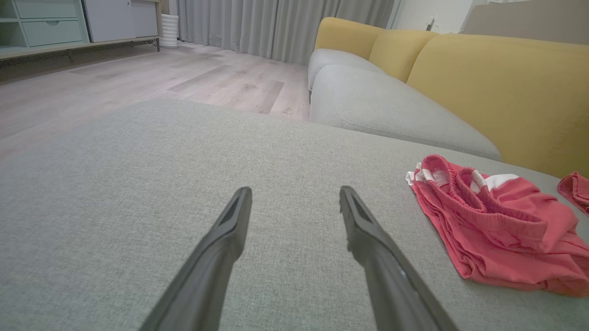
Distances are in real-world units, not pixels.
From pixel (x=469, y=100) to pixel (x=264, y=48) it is 3169 millimetres.
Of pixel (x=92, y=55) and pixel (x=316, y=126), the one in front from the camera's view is pixel (x=316, y=126).
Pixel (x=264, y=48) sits 3369 millimetres from the camera.
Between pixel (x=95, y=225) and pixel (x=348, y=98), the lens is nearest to pixel (x=95, y=225).
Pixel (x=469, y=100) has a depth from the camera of 907 millimetres.
